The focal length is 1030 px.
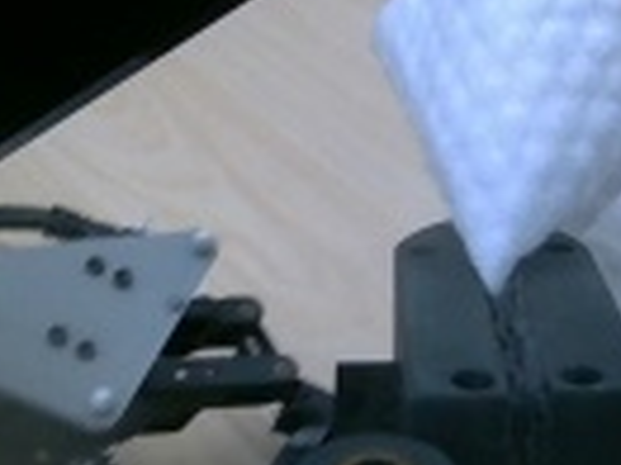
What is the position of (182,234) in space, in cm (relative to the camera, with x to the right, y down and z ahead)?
(-3.1, 0.1, 26.0)

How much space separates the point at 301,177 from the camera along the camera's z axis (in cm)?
45.3

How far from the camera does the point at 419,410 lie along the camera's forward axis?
79 millimetres

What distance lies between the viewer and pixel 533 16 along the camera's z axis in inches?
3.55

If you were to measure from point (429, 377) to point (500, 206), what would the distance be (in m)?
0.019

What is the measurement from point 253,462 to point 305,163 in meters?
0.151

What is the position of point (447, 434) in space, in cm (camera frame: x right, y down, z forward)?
(1.1, 1.6, 7.9)

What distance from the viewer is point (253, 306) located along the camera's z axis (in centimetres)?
33.0

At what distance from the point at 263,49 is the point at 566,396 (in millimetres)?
473

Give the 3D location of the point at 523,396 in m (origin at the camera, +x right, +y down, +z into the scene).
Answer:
(0.017, 0.013, 0.080)

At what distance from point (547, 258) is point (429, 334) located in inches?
0.64

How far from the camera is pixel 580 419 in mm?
76

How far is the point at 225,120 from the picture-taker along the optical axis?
1.643 ft

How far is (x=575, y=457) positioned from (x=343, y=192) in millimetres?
362

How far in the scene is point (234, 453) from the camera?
1.185 ft

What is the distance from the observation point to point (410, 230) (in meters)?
0.411

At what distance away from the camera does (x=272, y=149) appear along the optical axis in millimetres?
474

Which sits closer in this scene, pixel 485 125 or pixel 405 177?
pixel 485 125
